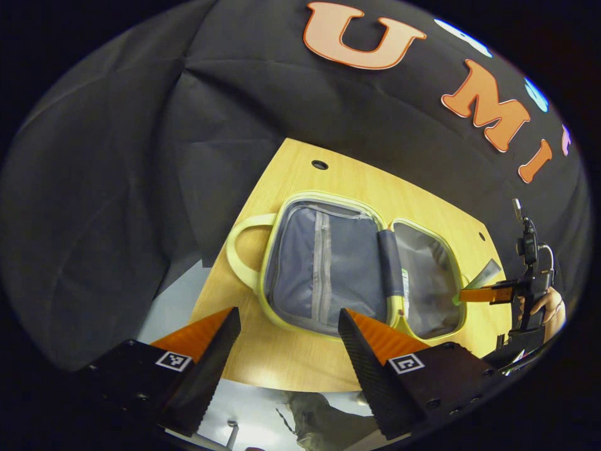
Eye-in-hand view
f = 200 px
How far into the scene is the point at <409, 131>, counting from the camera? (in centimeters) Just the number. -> 53.8
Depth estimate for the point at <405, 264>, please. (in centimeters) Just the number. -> 43.7
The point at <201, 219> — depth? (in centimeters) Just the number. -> 83.6
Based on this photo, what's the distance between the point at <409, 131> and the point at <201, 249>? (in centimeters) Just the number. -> 113.5
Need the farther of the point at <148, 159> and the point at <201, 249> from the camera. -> point at <201, 249>
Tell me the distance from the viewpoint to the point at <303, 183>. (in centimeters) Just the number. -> 52.7
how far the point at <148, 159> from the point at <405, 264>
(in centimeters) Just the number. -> 81.9
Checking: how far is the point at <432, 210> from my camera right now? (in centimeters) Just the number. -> 65.0
